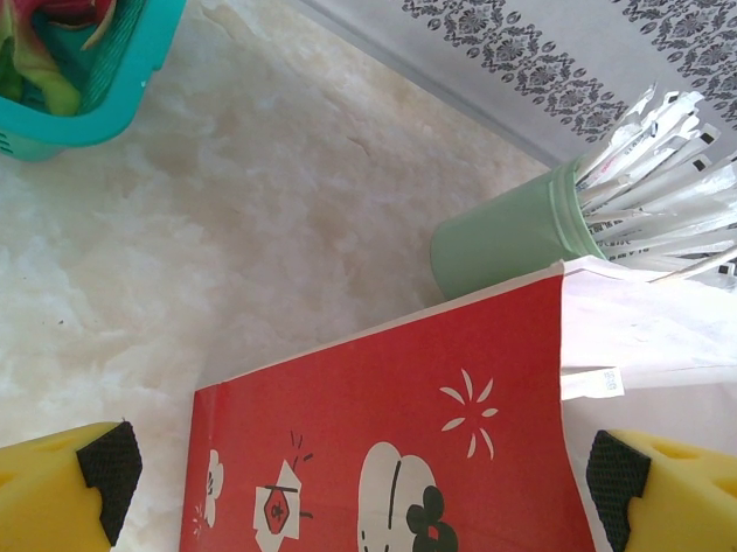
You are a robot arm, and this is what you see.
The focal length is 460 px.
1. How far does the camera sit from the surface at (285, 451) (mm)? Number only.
184
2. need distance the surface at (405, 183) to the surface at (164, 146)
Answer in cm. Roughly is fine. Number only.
23
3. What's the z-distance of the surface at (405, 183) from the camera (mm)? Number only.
465
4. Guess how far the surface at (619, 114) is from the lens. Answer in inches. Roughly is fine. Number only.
24
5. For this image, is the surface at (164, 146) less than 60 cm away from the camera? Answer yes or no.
yes
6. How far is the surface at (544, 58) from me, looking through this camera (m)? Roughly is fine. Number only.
0.53
